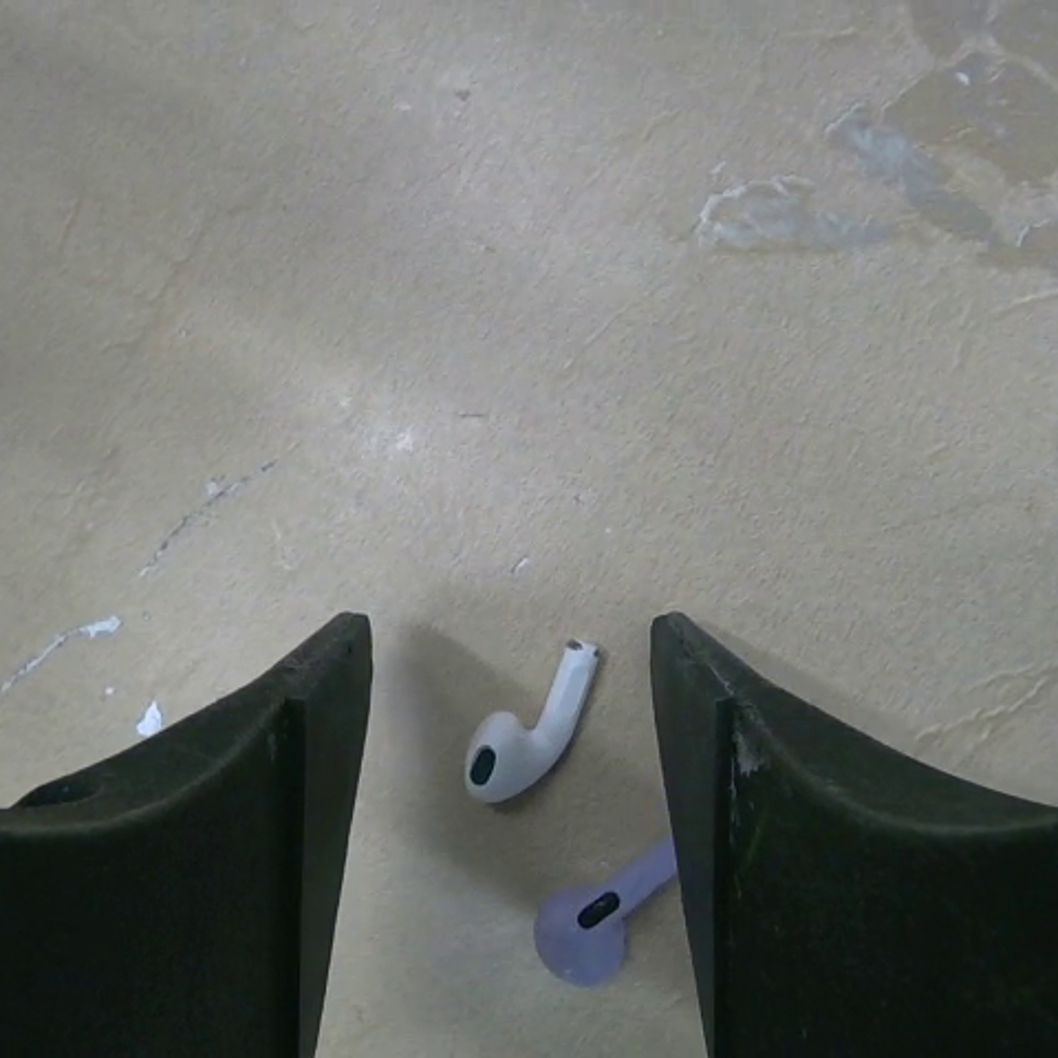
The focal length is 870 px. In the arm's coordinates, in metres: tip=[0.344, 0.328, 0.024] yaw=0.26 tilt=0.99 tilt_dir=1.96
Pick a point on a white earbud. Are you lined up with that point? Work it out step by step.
White earbud: pixel (510, 754)
Where the gripper would land if lowered straight down: (520, 631)
Gap right in the picture ≈ -0.003 m
Gap up in the picture ≈ -0.022 m
Picture right, in the arm's axes = (cos(yaw), sin(yaw)) = (cos(0.26), sin(0.26)) = (0.966, 0.257)
Picture up, in the arm's axes = (-sin(yaw), cos(yaw)) = (-0.257, 0.966)
Move = gap right × picture right + gap up × picture up = -0.003 × (0.966, 0.257) + (-0.022) × (-0.257, 0.966) = (0.003, -0.022) m
Goal = tip + move = (0.344, 0.328) + (0.003, -0.022) = (0.347, 0.306) m
Length of the move = √(0.003² + (-0.022)²) = 0.022 m
Lined up (within 0.02 m)? 0.022 ≥ 0.02, so no
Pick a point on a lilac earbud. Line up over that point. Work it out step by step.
Lilac earbud: pixel (578, 931)
Where the gripper would land if lowered straight down: (520, 631)
Gap right in the picture ≈ 0.010 m
Gap up in the picture ≈ -0.052 m
Picture right, in the arm's axes = (cos(yaw), sin(yaw)) = (cos(0.26), sin(0.26)) = (0.966, 0.257)
Picture up, in the arm's axes = (-sin(yaw), cos(yaw)) = (-0.257, 0.966)
Move = gap right × picture right + gap up × picture up = 0.010 × (0.966, 0.257) + (-0.052) × (-0.257, 0.966) = (0.023, -0.048) m
Goal = tip + move = (0.344, 0.328) + (0.023, -0.048) = (0.367, 0.280) m
Length of the move = √(0.023² + (-0.048)²) = 0.053 m
Lined up before moving (within 0.02 m)? 0.053 ≥ 0.02, so no
